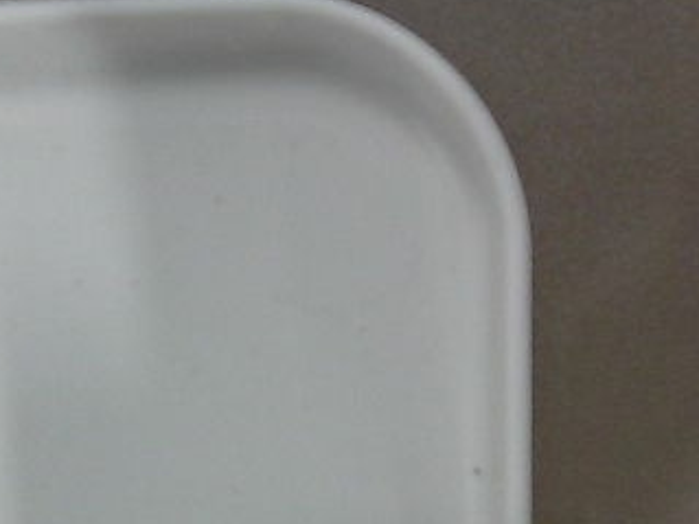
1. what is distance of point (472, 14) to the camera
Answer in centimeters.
Approximately 16.3 cm
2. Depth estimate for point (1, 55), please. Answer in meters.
Approximately 0.168 m
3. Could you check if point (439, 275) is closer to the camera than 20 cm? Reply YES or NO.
YES
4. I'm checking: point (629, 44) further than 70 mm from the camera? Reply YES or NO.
YES
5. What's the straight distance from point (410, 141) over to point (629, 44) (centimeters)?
Approximately 3.8 cm
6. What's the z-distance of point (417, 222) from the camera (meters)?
Approximately 0.166 m
